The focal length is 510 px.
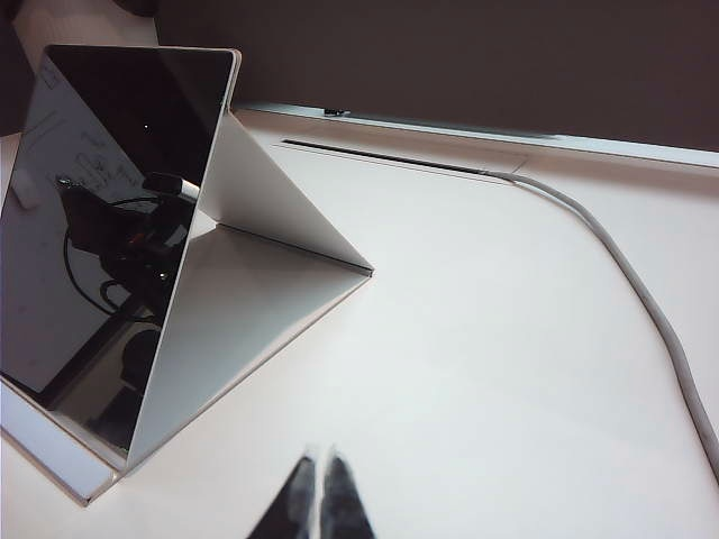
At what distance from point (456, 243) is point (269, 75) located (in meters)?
0.617

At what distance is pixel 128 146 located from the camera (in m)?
0.258

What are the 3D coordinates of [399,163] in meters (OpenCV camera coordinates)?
(0.045, -0.141, 0.686)

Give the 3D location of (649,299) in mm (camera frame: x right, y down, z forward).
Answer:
(212, 23, 384)

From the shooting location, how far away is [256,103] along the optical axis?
38.80 inches

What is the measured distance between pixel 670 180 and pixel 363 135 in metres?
0.430

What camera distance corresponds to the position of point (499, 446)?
278 mm

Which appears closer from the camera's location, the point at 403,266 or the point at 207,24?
the point at 403,266

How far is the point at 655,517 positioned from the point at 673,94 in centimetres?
51.9

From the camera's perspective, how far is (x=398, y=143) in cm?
76.1

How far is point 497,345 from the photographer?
351 millimetres

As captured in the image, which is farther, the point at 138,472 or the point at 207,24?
the point at 207,24

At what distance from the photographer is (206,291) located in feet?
1.417

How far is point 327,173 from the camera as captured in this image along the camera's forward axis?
2.190ft

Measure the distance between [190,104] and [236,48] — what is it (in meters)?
0.796

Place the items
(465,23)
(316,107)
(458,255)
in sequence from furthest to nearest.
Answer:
(316,107)
(465,23)
(458,255)

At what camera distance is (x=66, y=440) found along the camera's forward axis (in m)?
0.298

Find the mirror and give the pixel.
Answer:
(101,215)
